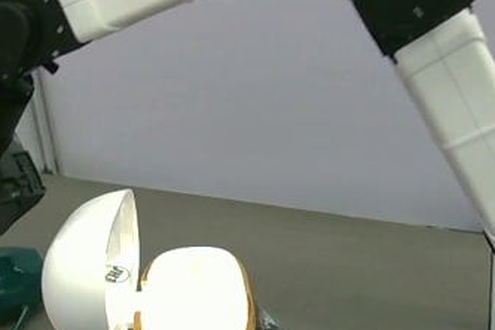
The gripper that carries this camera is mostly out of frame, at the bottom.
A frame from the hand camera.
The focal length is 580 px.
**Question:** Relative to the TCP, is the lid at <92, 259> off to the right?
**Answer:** nope

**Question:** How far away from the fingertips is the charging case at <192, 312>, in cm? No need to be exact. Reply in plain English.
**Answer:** Measured at the fingertips, my distance to the charging case at <192, 312> is 3cm.

